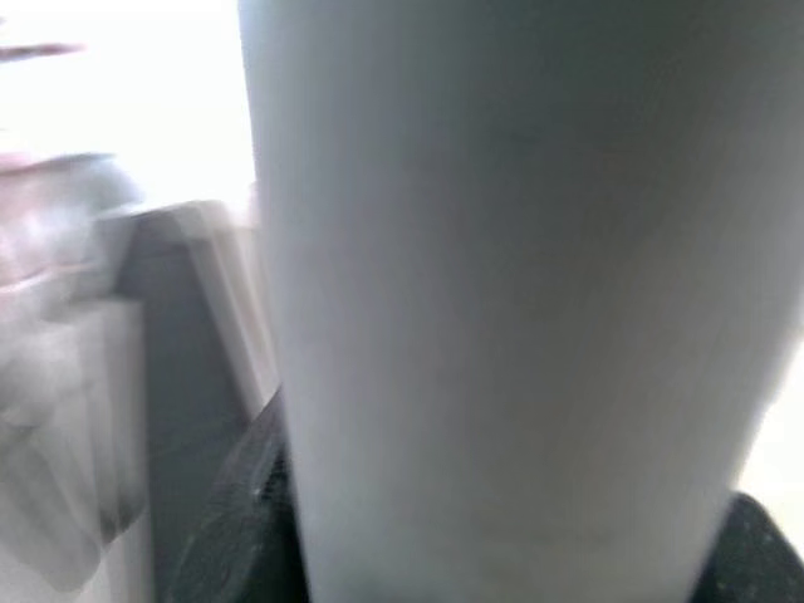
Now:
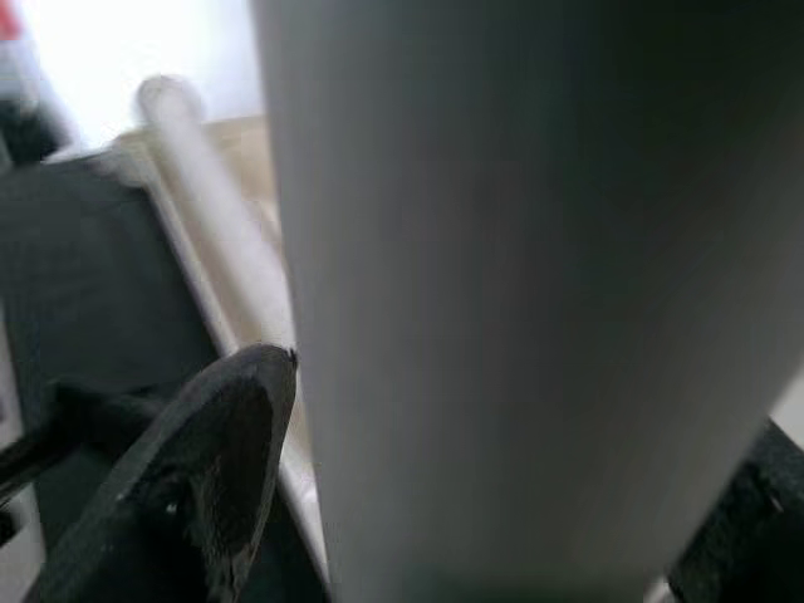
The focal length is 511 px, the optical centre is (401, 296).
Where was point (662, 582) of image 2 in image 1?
out of view
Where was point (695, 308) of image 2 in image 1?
out of view
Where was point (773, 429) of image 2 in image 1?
on the gripper
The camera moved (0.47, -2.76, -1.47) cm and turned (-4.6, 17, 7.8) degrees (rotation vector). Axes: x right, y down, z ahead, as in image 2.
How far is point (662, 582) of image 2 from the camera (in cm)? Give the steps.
Match in image 1: out of view, so can't triangulate
Depth ≈ 7.0 cm
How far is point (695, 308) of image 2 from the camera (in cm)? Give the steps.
Match in image 1: out of view, so can't triangulate
Depth ≈ 4.7 cm
